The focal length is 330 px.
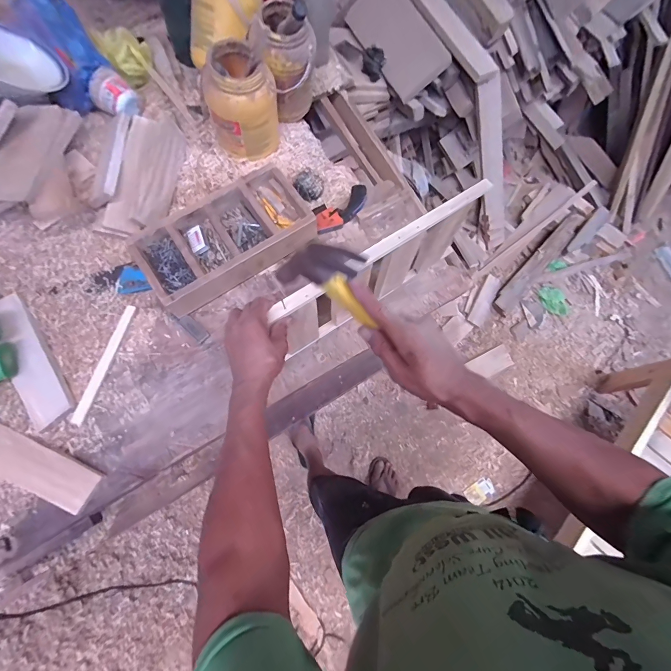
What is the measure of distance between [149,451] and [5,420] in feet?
0.914

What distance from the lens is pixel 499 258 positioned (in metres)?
1.606

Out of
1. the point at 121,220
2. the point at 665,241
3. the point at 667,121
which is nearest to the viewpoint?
the point at 121,220

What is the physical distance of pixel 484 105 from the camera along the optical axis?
1186mm

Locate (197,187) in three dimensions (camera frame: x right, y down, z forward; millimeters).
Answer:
(-351, -376, 825)

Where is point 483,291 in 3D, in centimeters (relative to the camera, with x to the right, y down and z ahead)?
(69.6, -20.8, 152.8)

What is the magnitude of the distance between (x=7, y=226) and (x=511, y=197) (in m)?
2.033

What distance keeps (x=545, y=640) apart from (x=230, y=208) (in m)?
0.847

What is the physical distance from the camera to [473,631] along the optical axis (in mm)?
230

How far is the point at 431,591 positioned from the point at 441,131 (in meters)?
1.706

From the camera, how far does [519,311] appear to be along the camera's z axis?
1556mm

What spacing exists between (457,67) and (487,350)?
1114mm

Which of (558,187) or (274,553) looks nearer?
(274,553)

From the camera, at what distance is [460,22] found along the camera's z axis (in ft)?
3.716

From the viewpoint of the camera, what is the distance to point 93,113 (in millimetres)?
823

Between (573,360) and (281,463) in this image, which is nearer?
(281,463)

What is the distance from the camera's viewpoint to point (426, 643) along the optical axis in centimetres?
24.2

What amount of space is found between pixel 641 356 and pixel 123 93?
235.5 centimetres

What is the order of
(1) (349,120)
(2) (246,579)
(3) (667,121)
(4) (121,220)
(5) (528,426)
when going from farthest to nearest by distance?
1. (3) (667,121)
2. (1) (349,120)
3. (4) (121,220)
4. (5) (528,426)
5. (2) (246,579)

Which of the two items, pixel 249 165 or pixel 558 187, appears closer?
pixel 249 165

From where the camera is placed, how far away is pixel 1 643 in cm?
72.6

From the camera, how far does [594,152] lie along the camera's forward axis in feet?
5.650

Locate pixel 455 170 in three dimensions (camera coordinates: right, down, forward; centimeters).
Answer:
(56.5, -77.6, 152.8)
